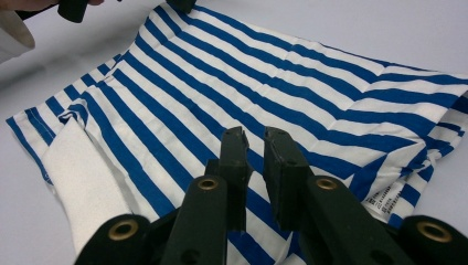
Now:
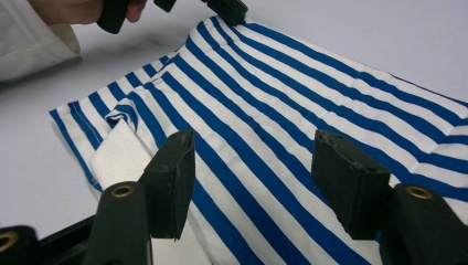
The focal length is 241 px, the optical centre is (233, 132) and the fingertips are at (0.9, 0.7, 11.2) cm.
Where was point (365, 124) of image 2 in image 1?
[293, 91]
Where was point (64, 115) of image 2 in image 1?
[21, 121]
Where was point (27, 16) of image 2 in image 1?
out of view
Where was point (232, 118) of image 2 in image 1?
[172, 103]
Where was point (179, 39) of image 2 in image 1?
[132, 33]
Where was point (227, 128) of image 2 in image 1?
[167, 112]
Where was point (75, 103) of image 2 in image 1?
[33, 110]
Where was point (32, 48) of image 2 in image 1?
out of view
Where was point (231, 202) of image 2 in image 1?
[165, 177]
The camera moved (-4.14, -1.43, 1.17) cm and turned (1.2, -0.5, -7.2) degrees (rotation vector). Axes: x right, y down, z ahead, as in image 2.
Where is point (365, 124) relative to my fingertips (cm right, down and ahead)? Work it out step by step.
Same point in image 1: (293, 91)
Lens distortion: small
Without the rotation = (293, 91) rotated by (-1.2, 0.5, 7.2) degrees = (299, 104)
Parallax in x = 299 - 365 = -66 px
Pixels from centre = 299 - 233 = 66 px
Depth = (focal length · move right - pixels from centre · move ahead) / parallax = (241 · (-4.14) - 66 · 1.17) / (-66) = (-997.74 - 77.22) / (-66) = -1074.96 / (-66) = 16.3 cm
Right of the camera = (x - centre x) · depth / focal length = (365 - 233) · 16.3 / 241 = 8.9 cm
Down from the camera = (y - centre y) · depth / focal length = (124 - 132) · 16.3 / 241 = -0.5 cm
From the fingertips = (right, down, depth) - fingertips = (8.9, -0.5, 16.3) - (0.9, 0.7, 11.2) = (8.0, -1.2, 5.1) cm
Between the fingers? no
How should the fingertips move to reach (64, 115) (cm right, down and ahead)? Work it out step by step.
Same point in image 1: (21, 121)
Lens distortion: small
Without the rotation = (21, 121) rotated by (-1.2, 0.5, 7.2) degrees = (28, 100)
Parallax in x = 28 - 64 = -36 px
Pixels from centre = 28 - 233 = -205 px
Depth = (focal length · move right - pixels from centre · move ahead) / parallax = (241 · (-4.14) - (-205) · 1.17) / (-36) = (-997.74 - (-239.85)) / (-36) = -757.89 / (-36) = 21.1 cm
Right of the camera ≈ -15.0 cm
Down from the camera ≈ -1.5 cm
From the fingertips = (right, down, depth) - fingertips = (-15.0, -1.5, 21.1) - (0.9, 0.7, 11.2) = (-15.9, -2.2, 9.9) cm
Between the fingers? no
